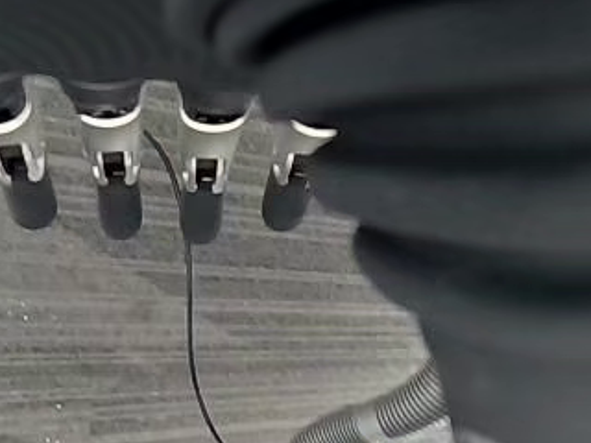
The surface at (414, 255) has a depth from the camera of 7.9cm.
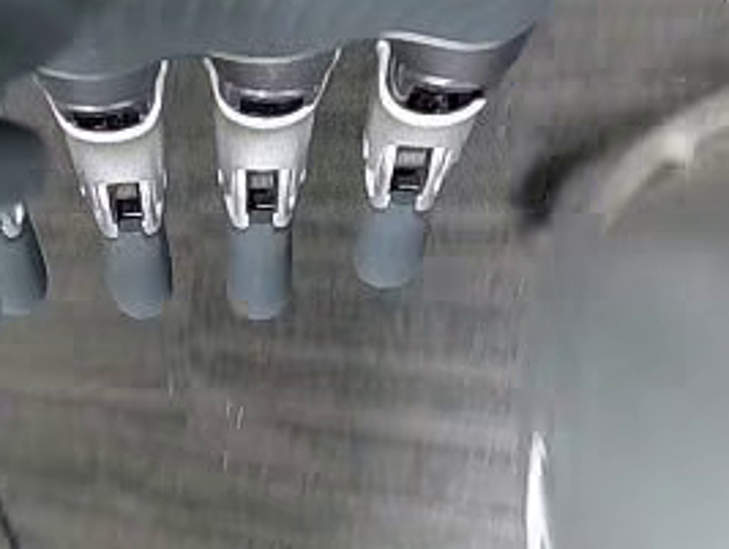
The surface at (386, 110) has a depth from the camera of 16.7cm.
